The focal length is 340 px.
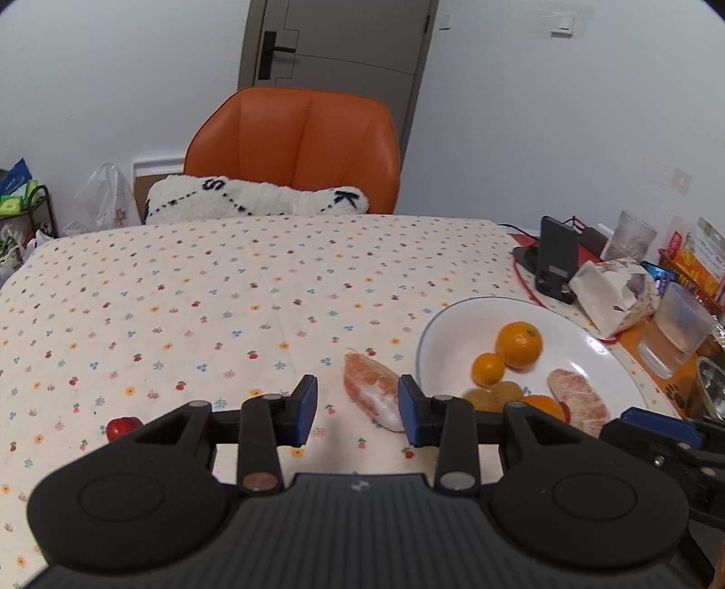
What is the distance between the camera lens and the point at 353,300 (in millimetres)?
303

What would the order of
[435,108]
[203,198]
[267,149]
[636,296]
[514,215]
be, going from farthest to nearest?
[435,108]
[514,215]
[267,149]
[203,198]
[636,296]

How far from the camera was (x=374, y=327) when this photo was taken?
0.276 meters

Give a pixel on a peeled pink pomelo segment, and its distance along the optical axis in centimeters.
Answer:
(374,390), 20.1 centimeters

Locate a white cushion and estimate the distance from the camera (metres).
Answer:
(254, 200), 0.618 metres

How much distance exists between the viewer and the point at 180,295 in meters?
0.267

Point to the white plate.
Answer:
(462, 326)

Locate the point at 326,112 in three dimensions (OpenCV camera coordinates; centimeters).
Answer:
(-7.2, -41.7, 65.5)

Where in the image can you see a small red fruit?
(121, 426)

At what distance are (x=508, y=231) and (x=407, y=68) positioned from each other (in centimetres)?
134.9

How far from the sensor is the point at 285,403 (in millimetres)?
109

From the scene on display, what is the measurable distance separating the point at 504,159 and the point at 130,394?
125.9 cm

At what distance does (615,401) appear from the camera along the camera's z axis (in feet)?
0.699

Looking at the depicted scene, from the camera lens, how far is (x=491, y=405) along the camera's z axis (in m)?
0.194

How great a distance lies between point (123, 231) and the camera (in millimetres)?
338

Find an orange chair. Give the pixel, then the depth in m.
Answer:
(295,145), 0.687 m

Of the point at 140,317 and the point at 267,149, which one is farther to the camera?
the point at 267,149

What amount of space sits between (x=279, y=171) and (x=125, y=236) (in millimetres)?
444

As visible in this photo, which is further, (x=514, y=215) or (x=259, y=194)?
(x=514, y=215)

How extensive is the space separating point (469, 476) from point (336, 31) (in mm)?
1695

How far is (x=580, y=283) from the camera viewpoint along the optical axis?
0.352 meters

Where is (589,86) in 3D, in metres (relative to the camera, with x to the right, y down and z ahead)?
(0.679, -0.636, 0.662)
